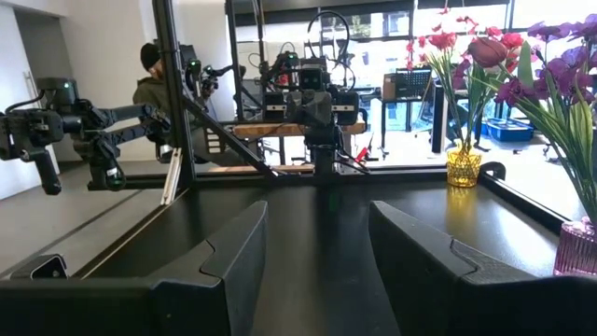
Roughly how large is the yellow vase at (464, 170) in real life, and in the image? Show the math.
Physical size ≈ 8.3 cm
Endpoints: (464, 148), (464, 186)
Size in pixels = 186 − 148 = 38 px
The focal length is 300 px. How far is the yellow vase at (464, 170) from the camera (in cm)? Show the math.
Distance = focal length × physical size / size in pixels = 300 × 8.3 / 38 = 65.5 cm
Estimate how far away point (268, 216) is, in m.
0.60
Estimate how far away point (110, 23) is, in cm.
384.4
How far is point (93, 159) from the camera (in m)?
0.78
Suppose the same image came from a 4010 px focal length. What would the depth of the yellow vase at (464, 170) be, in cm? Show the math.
Distance = focal length × physical size / size in pixels = 4010 × 8.3 / 38 = 875.9 cm
